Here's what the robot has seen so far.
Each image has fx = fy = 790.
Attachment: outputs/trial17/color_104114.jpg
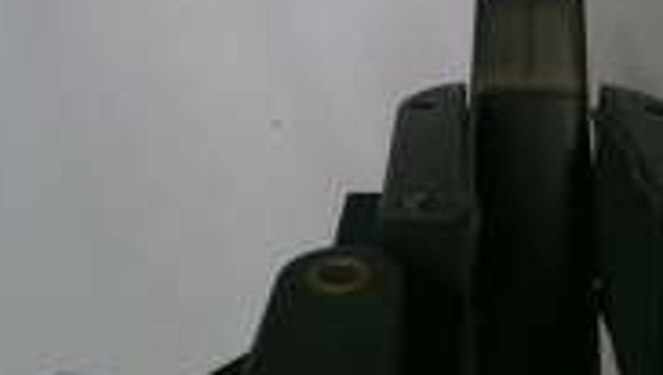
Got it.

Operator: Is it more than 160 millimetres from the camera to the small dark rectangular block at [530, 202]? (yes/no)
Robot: no
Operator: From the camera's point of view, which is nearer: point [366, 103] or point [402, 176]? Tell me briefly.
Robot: Point [402, 176] sits closer.
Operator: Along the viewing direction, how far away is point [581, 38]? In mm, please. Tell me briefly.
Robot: I'd say 87 millimetres.
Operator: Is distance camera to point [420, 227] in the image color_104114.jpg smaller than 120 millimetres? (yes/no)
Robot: yes
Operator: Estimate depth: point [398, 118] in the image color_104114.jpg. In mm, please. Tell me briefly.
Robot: Looks like 91 millimetres.
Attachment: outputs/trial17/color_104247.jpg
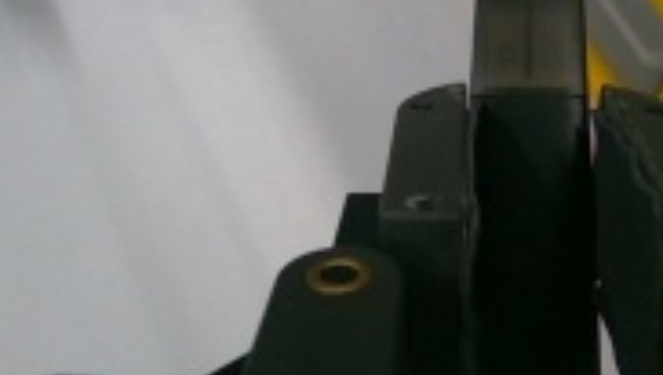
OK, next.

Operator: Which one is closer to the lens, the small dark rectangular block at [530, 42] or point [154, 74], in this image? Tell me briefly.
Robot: The small dark rectangular block at [530, 42] is in front.
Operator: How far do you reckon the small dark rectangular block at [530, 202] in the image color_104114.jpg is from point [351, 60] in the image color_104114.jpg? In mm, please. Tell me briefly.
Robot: Looks like 83 millimetres.
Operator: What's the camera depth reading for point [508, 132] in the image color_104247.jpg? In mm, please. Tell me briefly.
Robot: About 86 millimetres from the camera.
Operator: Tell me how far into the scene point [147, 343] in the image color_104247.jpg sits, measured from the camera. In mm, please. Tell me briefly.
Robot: It's roughly 372 millimetres from the lens.
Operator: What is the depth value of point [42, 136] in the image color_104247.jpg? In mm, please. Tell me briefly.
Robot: Point [42, 136] in the image color_104247.jpg sits about 409 millimetres away.
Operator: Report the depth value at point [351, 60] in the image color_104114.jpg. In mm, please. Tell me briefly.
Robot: Approximately 161 millimetres.
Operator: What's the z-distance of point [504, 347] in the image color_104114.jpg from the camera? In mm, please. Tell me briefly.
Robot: Roughly 85 millimetres.
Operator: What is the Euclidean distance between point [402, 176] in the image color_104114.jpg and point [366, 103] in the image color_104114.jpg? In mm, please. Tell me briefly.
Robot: roughly 81 millimetres
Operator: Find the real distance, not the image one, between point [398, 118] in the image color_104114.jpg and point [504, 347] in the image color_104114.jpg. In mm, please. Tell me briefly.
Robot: I'd say 28 millimetres.
